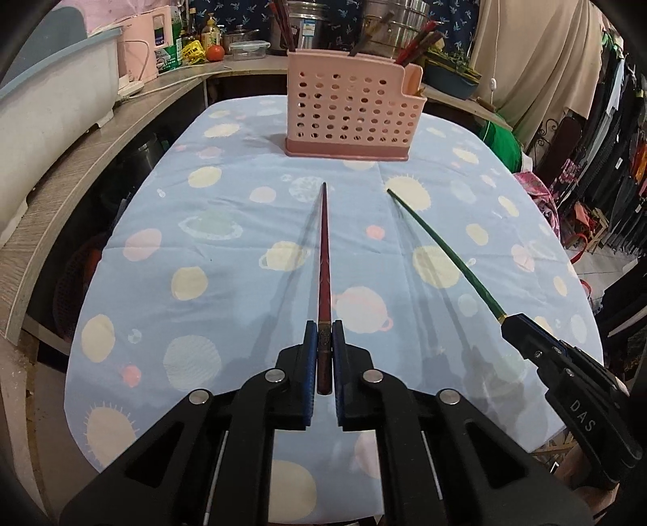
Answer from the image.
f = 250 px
Query: i need the depth for the spot at pixel [219, 69]
(1) 0.498m
(2) 0.159m
(3) 0.282m
Result: 1
Query: What distance separates the spot at pixel [273, 131] from the camera?
(1) 0.675m
(2) 0.355m
Result: 2
Query: How far do you reckon the spot at pixel [438, 227] is from the spot at pixel [500, 186]?
(1) 0.142m
(2) 0.227m
Result: 2
Query: Do you think the spot at pixel [453, 173] or the spot at pixel [192, 219] is closer to the camera?
(1) the spot at pixel [192, 219]
(2) the spot at pixel [453, 173]
Result: 1
Query: what depth is the spot at pixel [438, 227] at
(1) 0.140m
(2) 0.074m
(3) 0.263m
(4) 0.039m
Result: 3
Query: What's the z-distance of the spot at pixel [504, 177] from the camera?
(1) 0.382m
(2) 0.226m
Result: 1
Query: Need depth of the spot at pixel [500, 186] from the camera.
(1) 0.179m
(2) 0.351m
Result: 2
